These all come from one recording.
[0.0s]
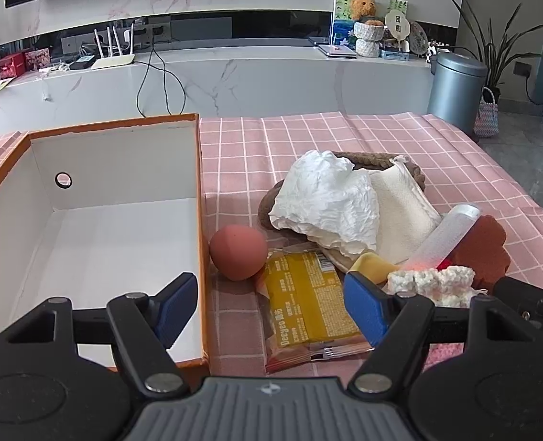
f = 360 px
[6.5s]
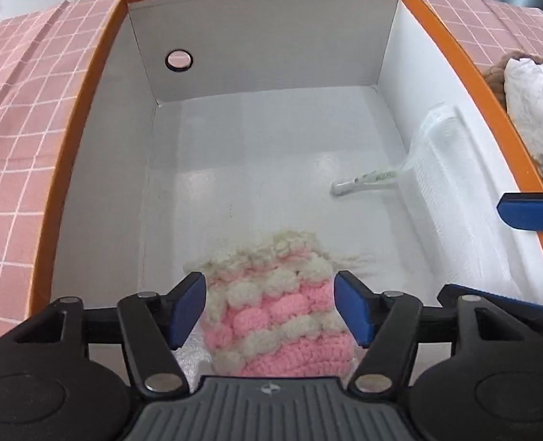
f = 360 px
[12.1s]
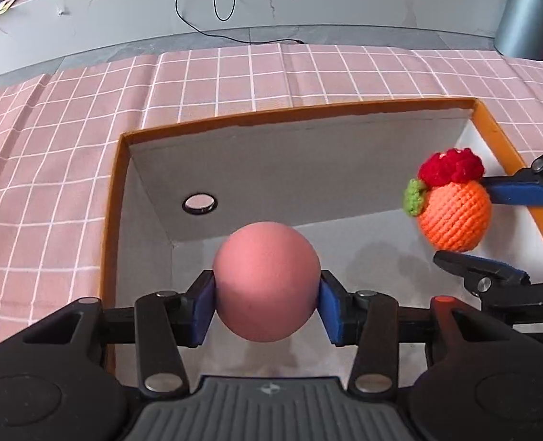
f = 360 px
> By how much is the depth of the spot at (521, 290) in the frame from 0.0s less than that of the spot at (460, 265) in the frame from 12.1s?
3.0 centimeters
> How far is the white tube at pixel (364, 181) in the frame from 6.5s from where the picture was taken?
25.2 centimeters
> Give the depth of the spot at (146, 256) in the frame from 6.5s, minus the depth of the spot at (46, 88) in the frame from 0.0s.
-106.5 centimeters
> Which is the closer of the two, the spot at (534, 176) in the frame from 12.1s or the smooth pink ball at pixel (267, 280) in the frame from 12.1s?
the smooth pink ball at pixel (267, 280) in the frame from 12.1s
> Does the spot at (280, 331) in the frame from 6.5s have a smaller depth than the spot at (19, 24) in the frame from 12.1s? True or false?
true
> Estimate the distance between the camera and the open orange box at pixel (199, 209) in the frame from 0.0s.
23.6 centimeters
